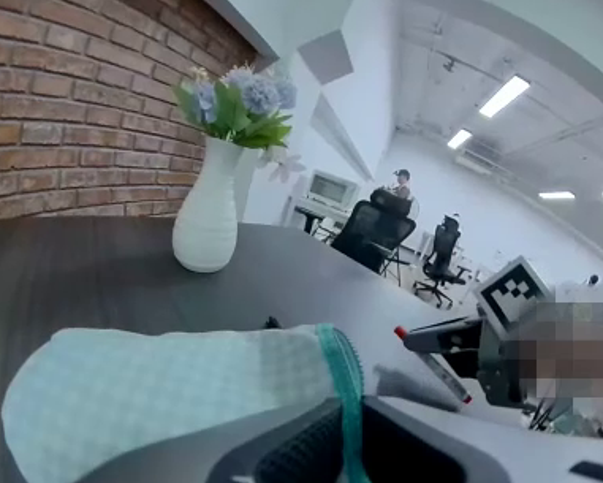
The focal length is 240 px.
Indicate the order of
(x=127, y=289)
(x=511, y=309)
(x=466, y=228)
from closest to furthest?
(x=511, y=309), (x=127, y=289), (x=466, y=228)

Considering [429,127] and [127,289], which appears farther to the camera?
[429,127]

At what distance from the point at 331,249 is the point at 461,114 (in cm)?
457.0

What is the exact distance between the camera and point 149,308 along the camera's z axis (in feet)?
0.884

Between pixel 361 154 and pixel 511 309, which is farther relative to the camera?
pixel 361 154

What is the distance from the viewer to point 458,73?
8.565 ft

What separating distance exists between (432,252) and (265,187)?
2.641 meters

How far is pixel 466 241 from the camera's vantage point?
458.7 centimetres

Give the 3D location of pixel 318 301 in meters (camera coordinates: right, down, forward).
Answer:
(0.029, 0.106, 0.412)

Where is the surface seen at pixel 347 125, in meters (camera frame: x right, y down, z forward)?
(0.413, -1.145, 2.258)

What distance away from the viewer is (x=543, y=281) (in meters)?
0.153

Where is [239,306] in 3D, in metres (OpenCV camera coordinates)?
(-0.089, 0.089, 0.330)

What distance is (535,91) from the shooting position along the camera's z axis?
6.383 ft

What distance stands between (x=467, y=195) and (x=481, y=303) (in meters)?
5.791

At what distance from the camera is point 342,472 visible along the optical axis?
0.077 metres

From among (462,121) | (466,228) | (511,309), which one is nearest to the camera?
(511,309)

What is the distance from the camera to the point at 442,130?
4609mm

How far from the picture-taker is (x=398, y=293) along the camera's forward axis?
57.1 cm

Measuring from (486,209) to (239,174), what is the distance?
217.46 inches

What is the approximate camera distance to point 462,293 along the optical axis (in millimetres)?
3440

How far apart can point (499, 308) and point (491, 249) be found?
230.11 inches

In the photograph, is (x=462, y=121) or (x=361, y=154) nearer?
(x=361, y=154)

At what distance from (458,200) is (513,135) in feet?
6.188
